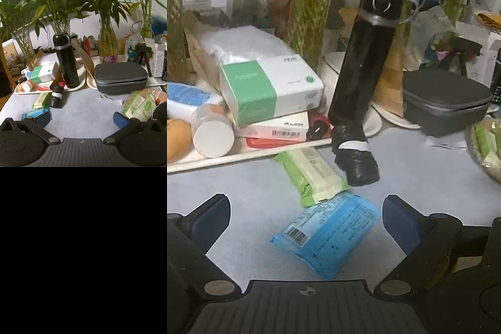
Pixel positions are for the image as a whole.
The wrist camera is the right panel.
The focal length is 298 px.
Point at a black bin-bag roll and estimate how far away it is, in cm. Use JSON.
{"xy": [355, 159], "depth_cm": 40.3}
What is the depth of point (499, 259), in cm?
6.3
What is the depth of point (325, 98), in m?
0.494
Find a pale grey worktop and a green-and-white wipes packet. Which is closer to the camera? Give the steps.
Pale grey worktop: pixel (421, 177), depth ≈ 44.3 cm
Green-and-white wipes packet: pixel (314, 175), depth ≈ 36.9 cm
Comparison: 36.9 < 44.3
Answer: green-and-white wipes packet
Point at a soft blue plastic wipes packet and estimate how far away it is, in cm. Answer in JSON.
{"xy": [325, 235], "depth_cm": 31.9}
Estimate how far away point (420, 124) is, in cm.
51.9
